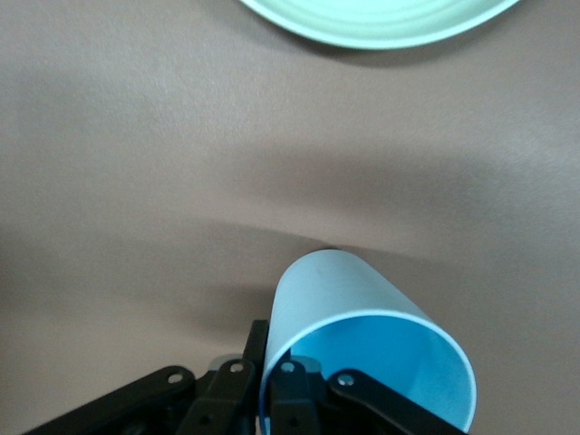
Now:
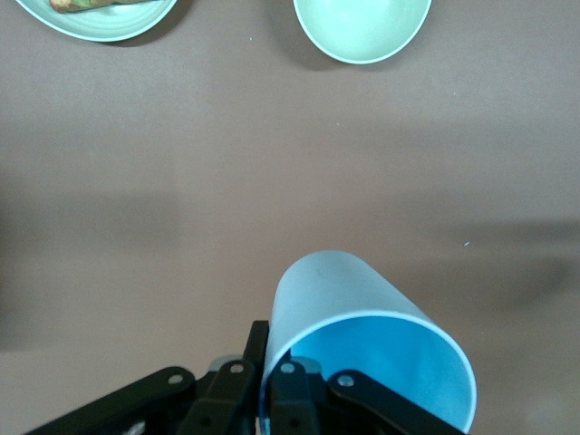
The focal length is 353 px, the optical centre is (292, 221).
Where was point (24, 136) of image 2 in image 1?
[97, 198]
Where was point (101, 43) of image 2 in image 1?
[308, 49]
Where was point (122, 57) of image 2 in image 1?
[341, 84]
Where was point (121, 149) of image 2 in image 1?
[277, 259]
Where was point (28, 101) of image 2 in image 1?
[124, 135]
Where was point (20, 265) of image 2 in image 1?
[21, 418]
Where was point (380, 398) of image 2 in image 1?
on the gripper
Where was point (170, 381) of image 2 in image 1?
on the gripper
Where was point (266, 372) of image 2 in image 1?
on the gripper
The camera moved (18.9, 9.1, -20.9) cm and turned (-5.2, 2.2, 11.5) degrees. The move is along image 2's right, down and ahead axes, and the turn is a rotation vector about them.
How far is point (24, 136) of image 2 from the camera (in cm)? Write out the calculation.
Same point in image 1: (97, 198)
Lens distortion: small
Without the rotation = (97, 198) rotated by (5.2, -2.2, -11.5) degrees = (74, 207)
Shift in y = 207 − 136 = 71 px
Pixels from centre = 207 − 221 = -14 px
Depth = (focal length × move down − pixels from centre × move ahead) / shift = (353 × 9.1 − (-14) × (-20.9)) / 71 = (3212.3 − 292.6) / 71 = 2919.7 / 71 = 41.1 cm
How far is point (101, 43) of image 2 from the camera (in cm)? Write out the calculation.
Same point in image 1: (308, 49)
Lens distortion: small
Without the rotation = (308, 49) rotated by (5.2, -2.2, -11.5) degrees = (255, 9)
Shift in x = 255 − 101 = 154 px
Pixels from centre = 255 − 292 = -37 px
Depth = (focal length × move right − pixels from centre × move ahead) / shift = (353 × 18.9 − (-37) × (-20.9)) / 154 = (6671.7 − 773.3) / 154 = 5898.4 / 154 = 38.3 cm
